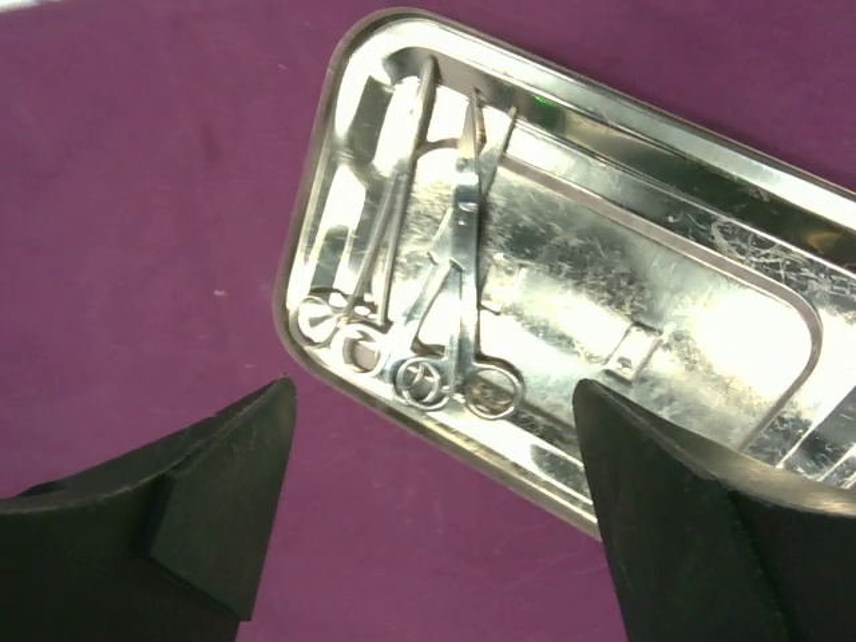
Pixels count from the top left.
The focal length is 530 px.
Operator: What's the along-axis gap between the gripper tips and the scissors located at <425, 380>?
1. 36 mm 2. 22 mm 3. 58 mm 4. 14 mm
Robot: 3. 58 mm
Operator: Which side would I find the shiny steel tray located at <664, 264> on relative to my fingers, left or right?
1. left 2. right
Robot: 2. right
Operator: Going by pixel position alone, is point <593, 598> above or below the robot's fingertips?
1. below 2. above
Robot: 1. below
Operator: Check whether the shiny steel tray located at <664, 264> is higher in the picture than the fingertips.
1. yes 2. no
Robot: 1. yes
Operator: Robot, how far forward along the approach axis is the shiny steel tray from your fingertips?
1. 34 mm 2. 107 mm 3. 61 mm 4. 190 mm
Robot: 3. 61 mm
